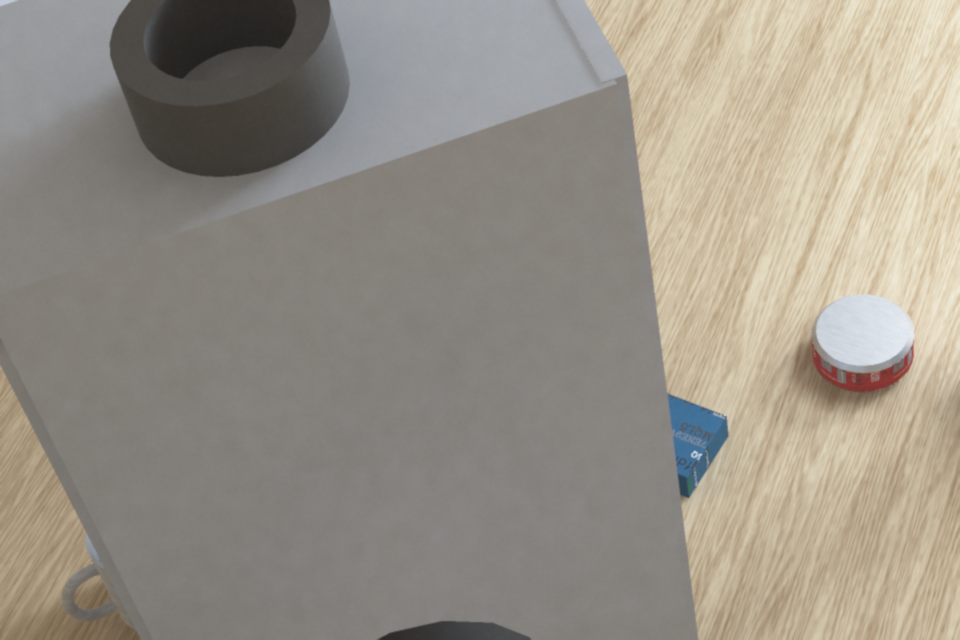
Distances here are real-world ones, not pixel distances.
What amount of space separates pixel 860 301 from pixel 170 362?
0.856m

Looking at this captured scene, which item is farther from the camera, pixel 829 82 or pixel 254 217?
pixel 829 82

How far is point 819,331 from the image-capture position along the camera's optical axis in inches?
68.62

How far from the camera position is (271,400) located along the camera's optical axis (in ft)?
3.590

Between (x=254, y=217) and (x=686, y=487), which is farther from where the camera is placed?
(x=686, y=487)

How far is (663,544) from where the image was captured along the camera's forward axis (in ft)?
4.293

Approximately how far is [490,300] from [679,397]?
695 mm

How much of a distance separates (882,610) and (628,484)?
434mm

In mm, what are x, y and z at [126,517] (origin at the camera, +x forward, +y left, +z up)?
(1124, 192, -107)

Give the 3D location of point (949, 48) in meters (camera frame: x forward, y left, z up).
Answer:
(1.987, -0.450, 0.260)

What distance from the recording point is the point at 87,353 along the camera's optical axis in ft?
3.367

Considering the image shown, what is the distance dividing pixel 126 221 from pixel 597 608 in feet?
1.572

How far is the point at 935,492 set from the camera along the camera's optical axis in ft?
5.461

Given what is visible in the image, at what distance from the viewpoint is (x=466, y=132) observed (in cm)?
100.4

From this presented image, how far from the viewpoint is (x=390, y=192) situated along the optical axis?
101.4 cm

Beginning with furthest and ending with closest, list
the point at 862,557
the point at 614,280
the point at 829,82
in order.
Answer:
1. the point at 829,82
2. the point at 862,557
3. the point at 614,280

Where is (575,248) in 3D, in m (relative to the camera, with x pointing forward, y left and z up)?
(1.085, -0.050, 0.037)

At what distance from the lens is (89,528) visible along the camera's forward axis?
1.126 metres

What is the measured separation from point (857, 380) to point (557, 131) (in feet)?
2.519

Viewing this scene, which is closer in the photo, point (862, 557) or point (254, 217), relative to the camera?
point (254, 217)

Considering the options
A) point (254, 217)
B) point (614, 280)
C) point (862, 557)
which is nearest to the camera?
point (254, 217)

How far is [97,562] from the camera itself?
162.7 centimetres

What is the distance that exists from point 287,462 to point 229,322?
122 millimetres
